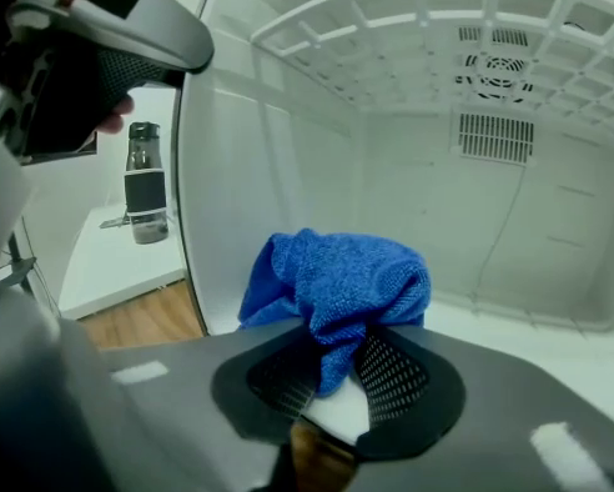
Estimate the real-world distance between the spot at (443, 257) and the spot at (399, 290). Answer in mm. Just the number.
169

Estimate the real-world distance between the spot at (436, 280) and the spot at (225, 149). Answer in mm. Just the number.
261

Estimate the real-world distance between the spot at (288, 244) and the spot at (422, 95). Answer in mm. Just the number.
194

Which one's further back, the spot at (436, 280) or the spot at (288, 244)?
spot at (436, 280)

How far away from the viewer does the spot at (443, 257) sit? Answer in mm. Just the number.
196

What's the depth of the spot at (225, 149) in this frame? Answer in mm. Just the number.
109

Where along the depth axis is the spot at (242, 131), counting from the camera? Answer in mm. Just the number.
112

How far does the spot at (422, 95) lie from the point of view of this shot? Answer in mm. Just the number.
130

